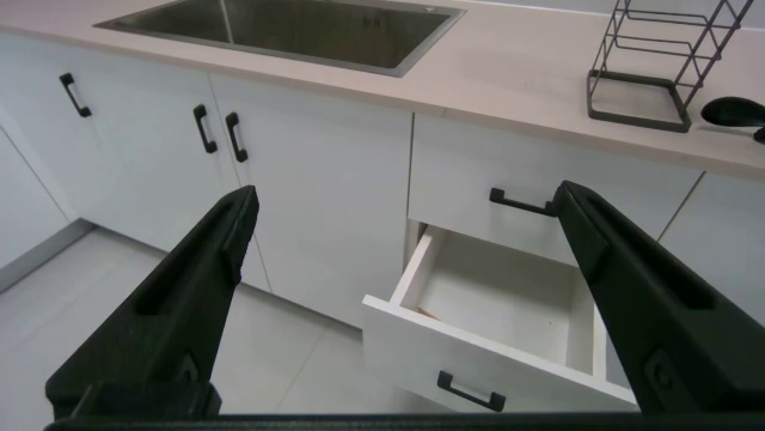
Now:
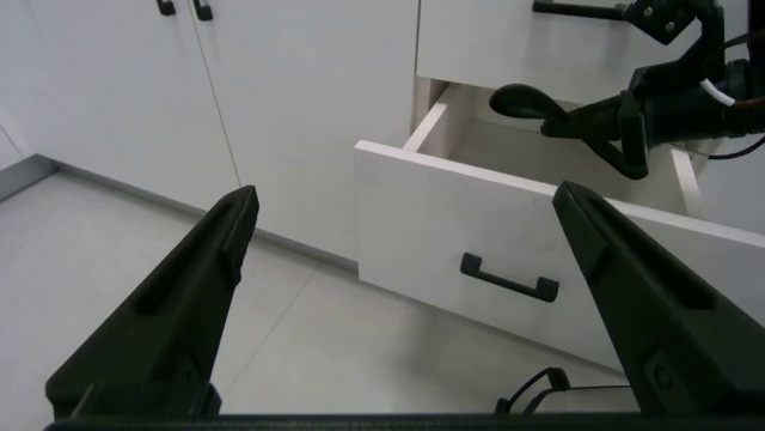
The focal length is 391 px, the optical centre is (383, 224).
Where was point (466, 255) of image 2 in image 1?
[441, 372]
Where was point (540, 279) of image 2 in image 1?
[493, 394]
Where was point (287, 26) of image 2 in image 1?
[309, 174]
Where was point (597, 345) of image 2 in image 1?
out of view
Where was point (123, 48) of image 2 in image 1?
[170, 162]
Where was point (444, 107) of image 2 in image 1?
[429, 240]
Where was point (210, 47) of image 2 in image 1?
[245, 175]
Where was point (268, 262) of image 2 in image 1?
[284, 320]
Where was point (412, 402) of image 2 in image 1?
out of view
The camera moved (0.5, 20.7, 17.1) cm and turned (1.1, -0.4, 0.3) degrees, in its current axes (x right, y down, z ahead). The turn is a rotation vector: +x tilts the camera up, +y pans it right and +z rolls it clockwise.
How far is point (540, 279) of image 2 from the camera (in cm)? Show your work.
In image 1: (493, 394)
Lens distortion: small
Without the rotation = (493, 394) rotated by (-1.1, 0.4, -0.3) degrees = (498, 403)
Shift in y = 403 - 279 = 124 px
Pixels from centre = 403 - 224 = 179 px
Depth = (focal length * move down - pixels from centre * move ahead) / shift = (391 * 20.7 - 179 * 17.1) / 124 = (8093.7 - 3060.9) / 124 = 5032.8 / 124 = 40.6 cm
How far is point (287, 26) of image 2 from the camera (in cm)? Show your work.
In image 1: (309, 174)
Lens distortion: small
Without the rotation = (309, 174) rotated by (-1.1, 0.4, -0.3) degrees = (312, 182)
Shift in y = 182 - 26 = 156 px
Pixels from centre = 182 - 224 = -42 px
Depth = (focal length * move down - pixels from centre * move ahead) / shift = (391 * 20.7 - (-42) * 17.1) / 156 = (8093.7 - (-718.2)) / 156 = 8811.9 / 156 = 56.5 cm
